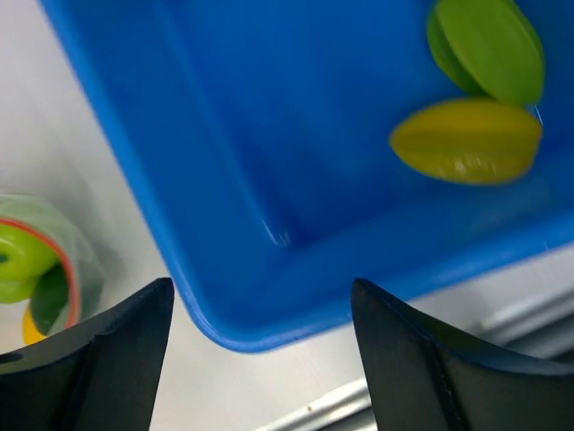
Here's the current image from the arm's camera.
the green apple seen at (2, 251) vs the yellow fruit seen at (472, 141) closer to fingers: The yellow fruit.
